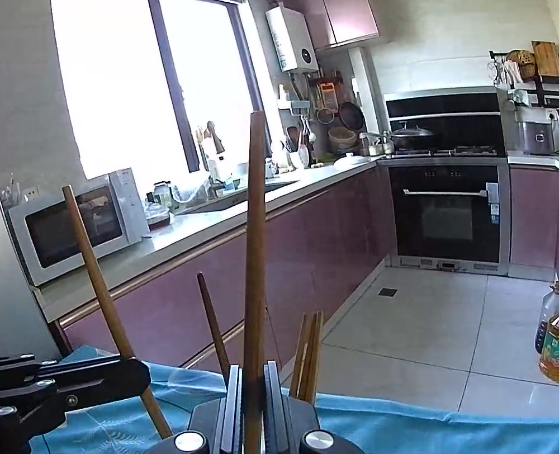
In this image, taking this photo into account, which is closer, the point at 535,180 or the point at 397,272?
the point at 535,180

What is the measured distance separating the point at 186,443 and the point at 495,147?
2.628 metres

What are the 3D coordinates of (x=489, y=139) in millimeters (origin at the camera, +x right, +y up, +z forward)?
(1501, 694, 2089)

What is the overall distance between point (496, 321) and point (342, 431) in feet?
5.492

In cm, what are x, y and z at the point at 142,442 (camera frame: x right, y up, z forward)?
(-16.6, -25.7, 33.1)

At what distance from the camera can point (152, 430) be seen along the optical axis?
1.148 feet

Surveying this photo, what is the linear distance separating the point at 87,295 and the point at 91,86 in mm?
1164

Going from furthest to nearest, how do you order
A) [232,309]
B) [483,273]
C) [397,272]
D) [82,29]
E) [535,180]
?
[397,272]
[483,273]
[535,180]
[82,29]
[232,309]

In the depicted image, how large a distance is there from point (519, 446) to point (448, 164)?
207.4cm

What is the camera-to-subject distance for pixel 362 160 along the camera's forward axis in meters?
2.217

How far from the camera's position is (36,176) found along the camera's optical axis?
3.591 feet

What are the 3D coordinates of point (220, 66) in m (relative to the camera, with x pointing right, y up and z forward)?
(-0.377, 1.129, 2.182)

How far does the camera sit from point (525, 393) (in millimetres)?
1020

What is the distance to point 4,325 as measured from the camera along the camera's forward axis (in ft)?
1.621

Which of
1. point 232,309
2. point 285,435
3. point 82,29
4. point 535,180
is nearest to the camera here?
point 285,435

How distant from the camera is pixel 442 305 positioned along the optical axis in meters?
1.823

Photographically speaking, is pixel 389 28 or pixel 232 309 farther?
pixel 389 28

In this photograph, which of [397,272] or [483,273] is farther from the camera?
[397,272]

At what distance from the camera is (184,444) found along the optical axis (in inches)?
2.65

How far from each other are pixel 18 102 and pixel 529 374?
2422 millimetres

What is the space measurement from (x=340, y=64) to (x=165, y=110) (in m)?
1.643

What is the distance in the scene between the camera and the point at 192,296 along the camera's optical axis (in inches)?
40.41

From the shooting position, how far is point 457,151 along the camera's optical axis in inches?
81.90
